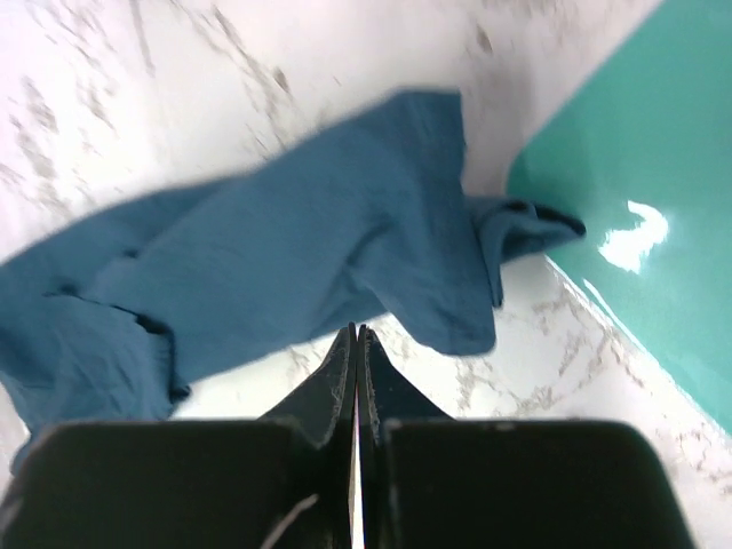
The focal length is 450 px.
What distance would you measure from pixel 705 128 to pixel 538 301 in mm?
109

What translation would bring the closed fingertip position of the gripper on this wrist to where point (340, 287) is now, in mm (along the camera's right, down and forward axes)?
(-12, -14, 113)

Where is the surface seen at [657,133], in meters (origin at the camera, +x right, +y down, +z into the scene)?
(0.136, -0.066, 0.206)

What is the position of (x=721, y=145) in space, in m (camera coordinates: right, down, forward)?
(0.159, -0.058, 0.196)

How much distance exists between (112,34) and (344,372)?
1.225ft

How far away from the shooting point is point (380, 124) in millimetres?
192

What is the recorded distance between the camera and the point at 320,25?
26.8 centimetres

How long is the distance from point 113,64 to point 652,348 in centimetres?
42.0

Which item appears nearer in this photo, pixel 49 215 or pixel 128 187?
pixel 128 187

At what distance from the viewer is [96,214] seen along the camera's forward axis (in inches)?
14.63

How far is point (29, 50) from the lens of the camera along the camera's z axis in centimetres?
39.3

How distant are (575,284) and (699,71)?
4.27 inches

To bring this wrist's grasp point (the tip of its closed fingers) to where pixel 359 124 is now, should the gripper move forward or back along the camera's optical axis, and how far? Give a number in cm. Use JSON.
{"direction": "forward", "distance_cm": 4.7}

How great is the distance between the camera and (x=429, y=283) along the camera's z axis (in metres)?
0.200

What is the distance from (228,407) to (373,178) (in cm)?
25.2

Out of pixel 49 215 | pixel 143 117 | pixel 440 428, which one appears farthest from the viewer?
pixel 49 215

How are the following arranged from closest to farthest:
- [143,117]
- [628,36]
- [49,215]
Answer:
[628,36] < [143,117] < [49,215]

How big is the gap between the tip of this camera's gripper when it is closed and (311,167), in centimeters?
10.2

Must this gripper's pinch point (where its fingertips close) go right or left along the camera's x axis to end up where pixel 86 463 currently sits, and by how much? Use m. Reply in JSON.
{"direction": "left", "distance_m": 0.018}

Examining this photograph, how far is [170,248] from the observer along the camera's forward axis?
0.292 metres

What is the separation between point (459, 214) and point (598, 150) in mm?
85

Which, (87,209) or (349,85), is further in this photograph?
(87,209)

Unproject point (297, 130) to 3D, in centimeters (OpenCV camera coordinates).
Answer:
(-4.3, -9.4, 28.9)

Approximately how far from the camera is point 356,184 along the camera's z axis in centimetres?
21.1

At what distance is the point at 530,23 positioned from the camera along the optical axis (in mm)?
220

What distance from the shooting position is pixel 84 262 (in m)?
0.398

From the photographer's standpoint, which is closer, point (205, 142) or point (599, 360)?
point (599, 360)
